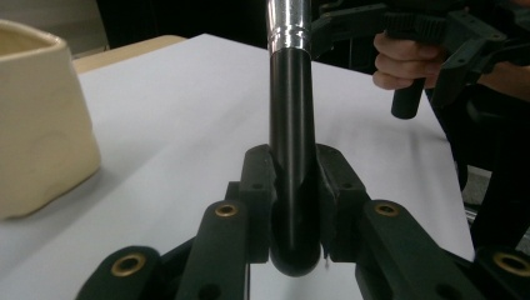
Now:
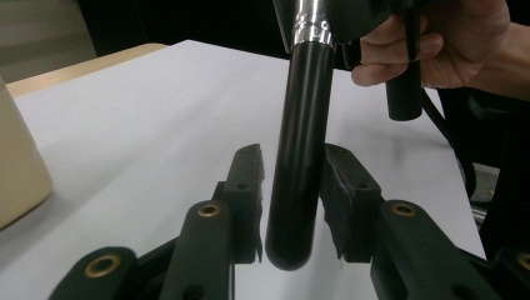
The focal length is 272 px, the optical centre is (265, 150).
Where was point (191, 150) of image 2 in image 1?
[215, 137]
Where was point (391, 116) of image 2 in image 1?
[394, 114]
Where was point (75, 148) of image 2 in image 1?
[113, 130]
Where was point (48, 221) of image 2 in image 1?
[99, 190]
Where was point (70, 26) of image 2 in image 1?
[83, 13]
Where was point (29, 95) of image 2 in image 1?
hidden
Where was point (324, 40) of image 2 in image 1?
moved
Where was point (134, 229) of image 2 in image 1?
[171, 200]
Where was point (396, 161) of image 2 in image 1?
[398, 156]
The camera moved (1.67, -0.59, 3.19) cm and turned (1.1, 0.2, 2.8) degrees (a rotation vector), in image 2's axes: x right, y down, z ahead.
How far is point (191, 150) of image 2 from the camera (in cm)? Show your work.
In image 1: (215, 137)
Lens distortion: small
Corrected for the turn = (215, 137) rotated by (-1.1, -0.2, -2.8) degrees = (214, 145)
Parallax in x = 214 − 191 = 23 px
Pixels from centre = 214 − 265 = -51 px
Depth = (focal length × move right − pixels from centre × move ahead) / parallax = (272 × 1.67 − (-51) × 3.19) / 23 = (454.24 − (-162.69)) / 23 = 616.93 / 23 = 26.8 cm
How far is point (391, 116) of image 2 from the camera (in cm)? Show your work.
In image 1: (394, 114)
Lens distortion: small
Corrected for the turn = (394, 114) rotated by (-1.1, -0.2, -2.8) degrees = (391, 113)
Parallax in y = 113 − 116 = -3 px, too small to triangulate
Depth by eye ≈ 20.9 cm
